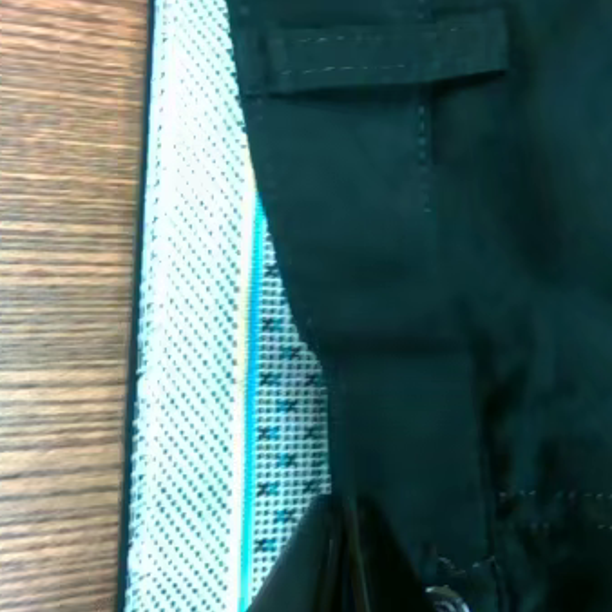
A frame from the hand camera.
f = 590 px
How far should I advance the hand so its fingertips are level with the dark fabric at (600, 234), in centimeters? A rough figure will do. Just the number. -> 7
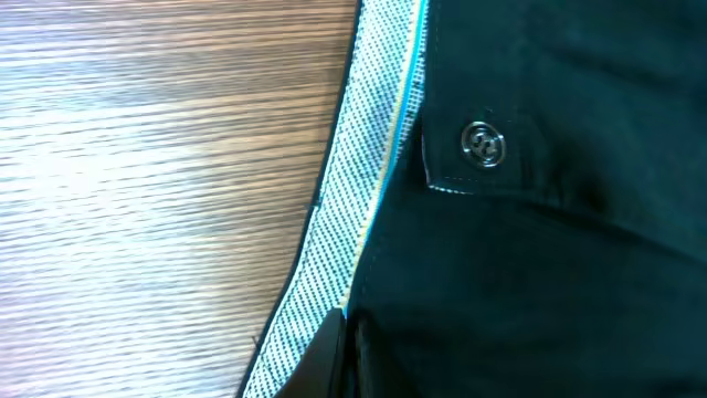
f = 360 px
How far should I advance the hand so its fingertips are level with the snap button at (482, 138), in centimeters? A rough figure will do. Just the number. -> 5
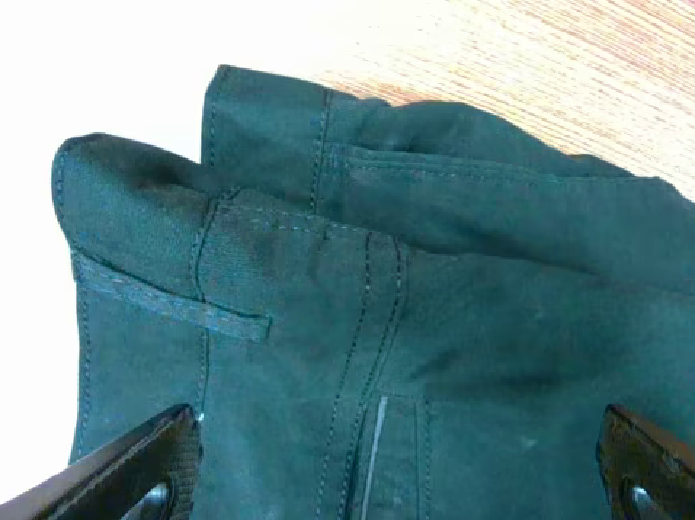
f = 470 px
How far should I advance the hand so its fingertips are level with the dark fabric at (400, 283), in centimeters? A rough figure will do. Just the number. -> 8
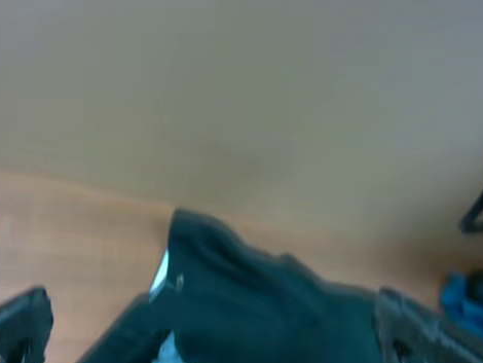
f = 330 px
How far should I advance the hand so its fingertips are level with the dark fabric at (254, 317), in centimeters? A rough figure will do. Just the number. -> 27
